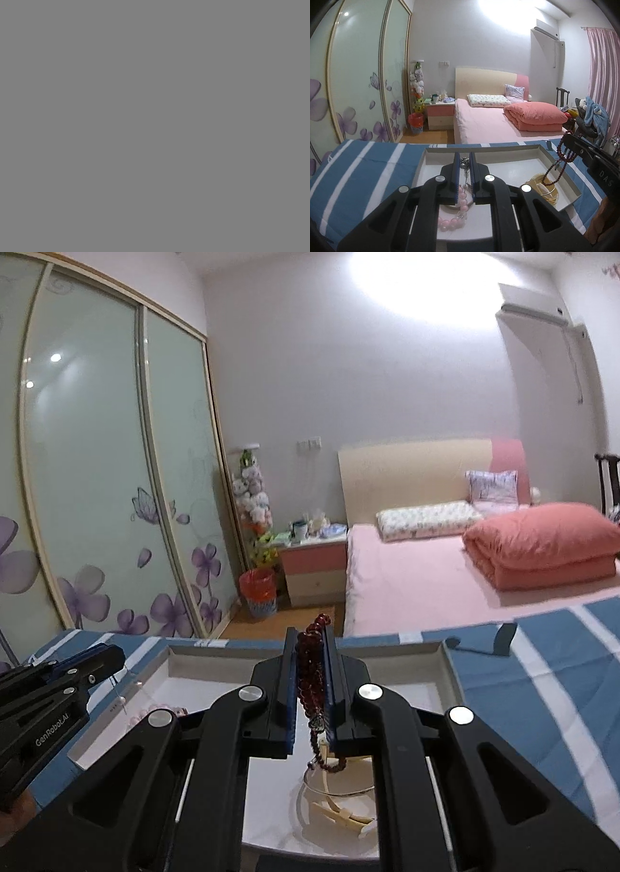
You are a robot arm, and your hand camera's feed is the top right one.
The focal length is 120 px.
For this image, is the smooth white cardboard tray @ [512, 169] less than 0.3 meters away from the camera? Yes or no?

Yes

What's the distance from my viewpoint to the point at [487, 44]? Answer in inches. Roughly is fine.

69 inches

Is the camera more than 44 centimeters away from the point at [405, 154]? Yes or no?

No

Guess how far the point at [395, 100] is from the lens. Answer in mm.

1491 millimeters

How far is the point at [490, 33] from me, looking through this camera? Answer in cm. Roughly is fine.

164 centimeters

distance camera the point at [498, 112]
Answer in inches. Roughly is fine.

60 inches

